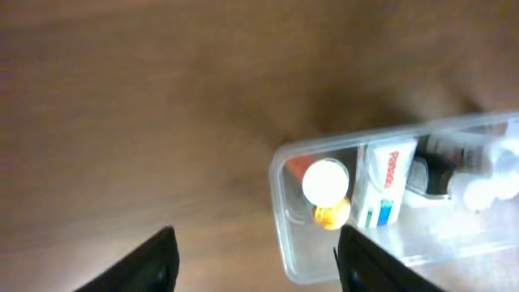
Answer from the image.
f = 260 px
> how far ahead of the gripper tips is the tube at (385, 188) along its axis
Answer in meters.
Approximately 0.168 meters
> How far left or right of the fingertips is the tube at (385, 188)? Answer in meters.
0.138 meters right
